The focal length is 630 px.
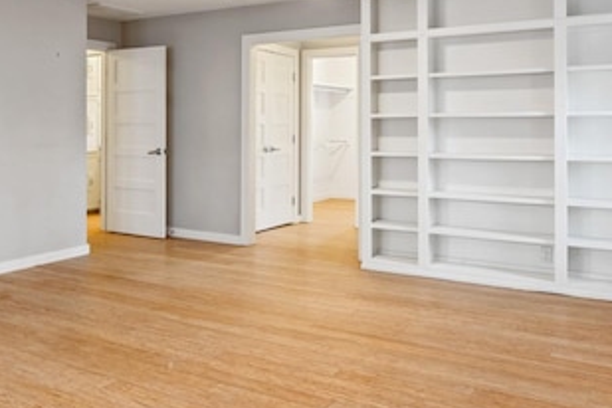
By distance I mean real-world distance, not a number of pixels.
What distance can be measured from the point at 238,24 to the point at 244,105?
0.89 metres

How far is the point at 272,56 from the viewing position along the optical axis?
7.64 meters

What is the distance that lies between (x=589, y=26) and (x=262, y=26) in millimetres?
2986

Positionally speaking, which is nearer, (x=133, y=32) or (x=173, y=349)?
(x=173, y=349)

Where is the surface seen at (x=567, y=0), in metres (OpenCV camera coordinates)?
(1.98, -1.59, 5.12)

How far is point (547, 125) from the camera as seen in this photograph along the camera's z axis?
17.6 ft

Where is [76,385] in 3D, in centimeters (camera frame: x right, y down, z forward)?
(-114, 90, 305)

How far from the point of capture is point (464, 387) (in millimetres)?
3330

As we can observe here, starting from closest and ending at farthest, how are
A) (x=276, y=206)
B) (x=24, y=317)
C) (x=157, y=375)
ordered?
1. (x=157, y=375)
2. (x=24, y=317)
3. (x=276, y=206)

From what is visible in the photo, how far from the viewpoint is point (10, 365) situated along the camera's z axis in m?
3.24

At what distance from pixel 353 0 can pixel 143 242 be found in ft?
11.0

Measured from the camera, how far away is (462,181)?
5723 mm

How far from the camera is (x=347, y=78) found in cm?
1111

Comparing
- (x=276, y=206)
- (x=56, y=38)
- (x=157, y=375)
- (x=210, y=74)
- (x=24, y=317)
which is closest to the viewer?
(x=157, y=375)

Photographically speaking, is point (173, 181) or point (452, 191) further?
point (173, 181)

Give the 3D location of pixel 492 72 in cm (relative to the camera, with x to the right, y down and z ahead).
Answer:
(144, -106, 522)

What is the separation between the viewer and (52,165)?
5.57 meters

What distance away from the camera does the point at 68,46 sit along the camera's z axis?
5.62m

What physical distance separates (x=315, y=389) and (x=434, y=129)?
123 inches

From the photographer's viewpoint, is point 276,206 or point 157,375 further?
point 276,206

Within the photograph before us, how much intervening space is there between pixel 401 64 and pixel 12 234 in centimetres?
381

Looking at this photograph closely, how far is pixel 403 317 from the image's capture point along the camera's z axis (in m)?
4.43

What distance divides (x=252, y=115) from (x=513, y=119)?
2.55 meters
